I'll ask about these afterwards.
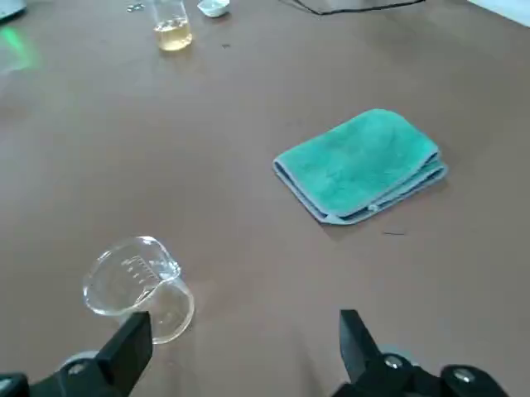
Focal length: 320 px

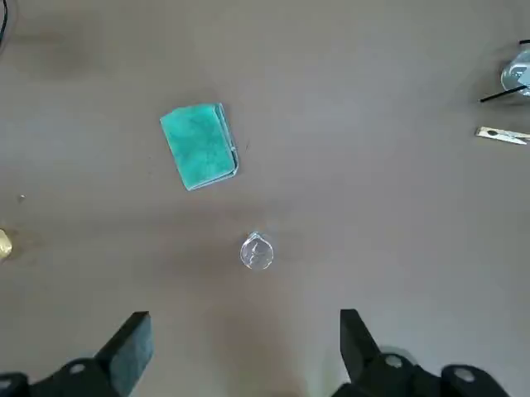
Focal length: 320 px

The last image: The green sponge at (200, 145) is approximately 0.116 m in width.
